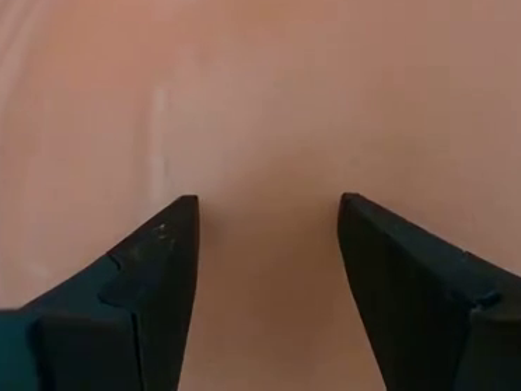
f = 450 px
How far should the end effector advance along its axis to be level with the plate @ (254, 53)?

0.7 in

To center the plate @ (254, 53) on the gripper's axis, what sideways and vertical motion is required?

0.2 in left, 1.5 in up

